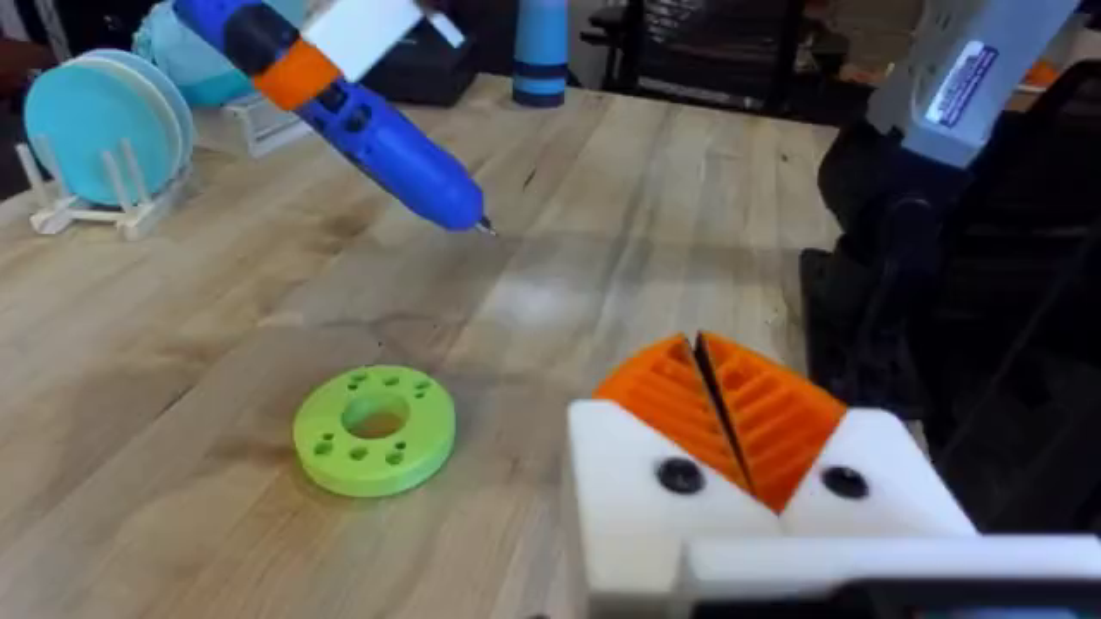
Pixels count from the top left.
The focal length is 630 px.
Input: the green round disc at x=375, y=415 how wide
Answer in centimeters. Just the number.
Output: 8.7
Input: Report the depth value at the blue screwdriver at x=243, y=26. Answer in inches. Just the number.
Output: 11.8
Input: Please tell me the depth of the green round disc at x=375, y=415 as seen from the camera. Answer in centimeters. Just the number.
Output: 37.5
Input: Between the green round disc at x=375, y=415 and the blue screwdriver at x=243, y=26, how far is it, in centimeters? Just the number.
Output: 21.6
